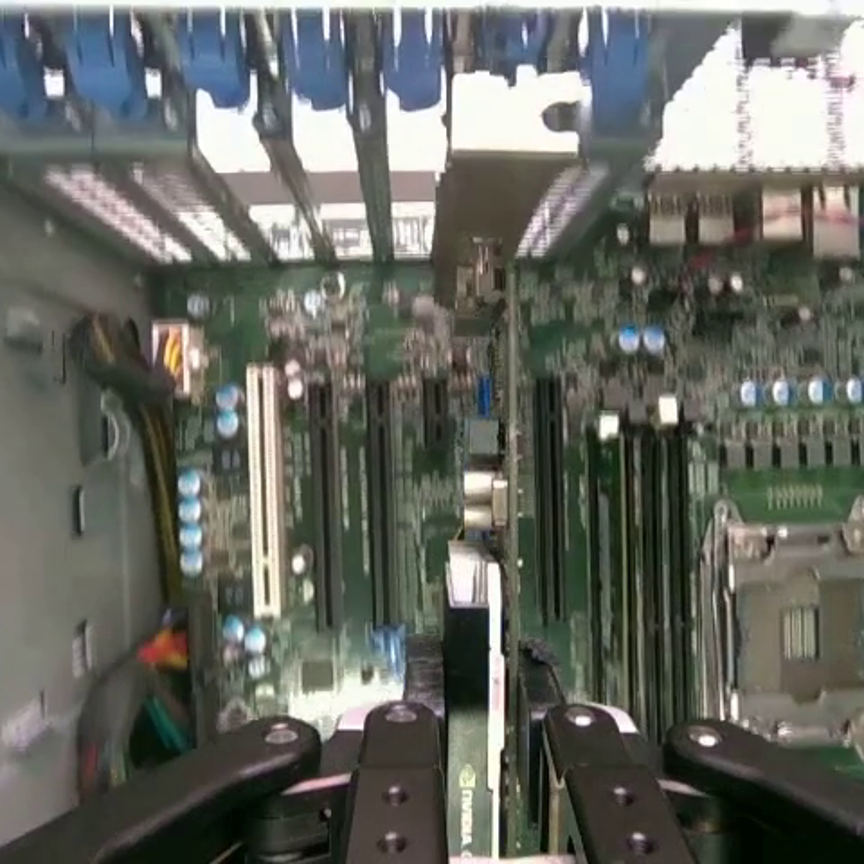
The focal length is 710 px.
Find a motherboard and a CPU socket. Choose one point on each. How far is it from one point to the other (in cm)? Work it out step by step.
Motherboard: at (688, 468), depth ≈ 26.9 cm
CPU socket: at (803, 593), depth ≈ 27.0 cm
Offset across the image ≈ 6.6 cm
Depth offset = 27.0 − 26.9 = 0.1 cm
Distance = √(offset across the image² + depth offset²) = √(6.6² + 0.1²) = 6.6 cm
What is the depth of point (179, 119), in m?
0.15
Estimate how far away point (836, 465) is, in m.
0.27
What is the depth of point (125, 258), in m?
0.24
